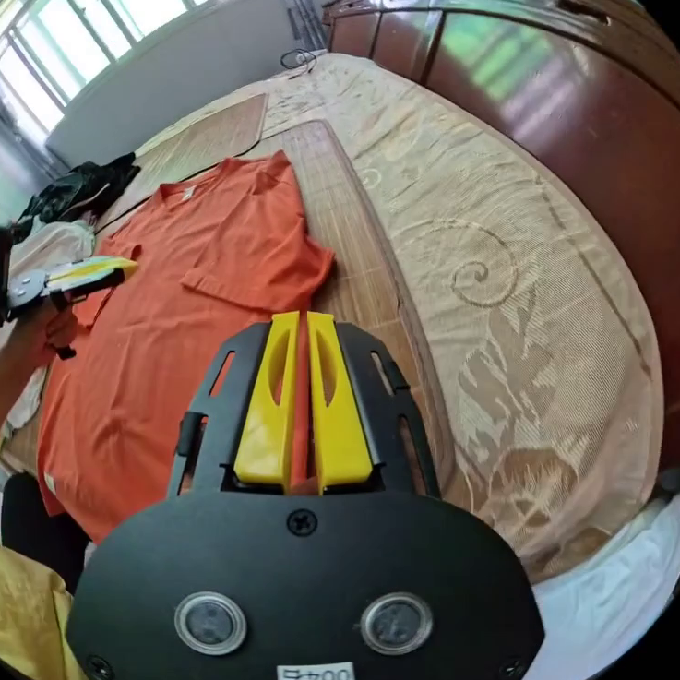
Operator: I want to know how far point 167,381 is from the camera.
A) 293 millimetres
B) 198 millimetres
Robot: A)
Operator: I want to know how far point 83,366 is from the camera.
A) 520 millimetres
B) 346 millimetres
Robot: B)
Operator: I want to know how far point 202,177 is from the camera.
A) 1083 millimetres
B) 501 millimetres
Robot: B)
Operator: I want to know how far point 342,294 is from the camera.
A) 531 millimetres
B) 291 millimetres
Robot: B)
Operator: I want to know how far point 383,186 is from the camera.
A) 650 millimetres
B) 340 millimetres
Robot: B)
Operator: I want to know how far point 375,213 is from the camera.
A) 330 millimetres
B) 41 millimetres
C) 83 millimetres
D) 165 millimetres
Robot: A)
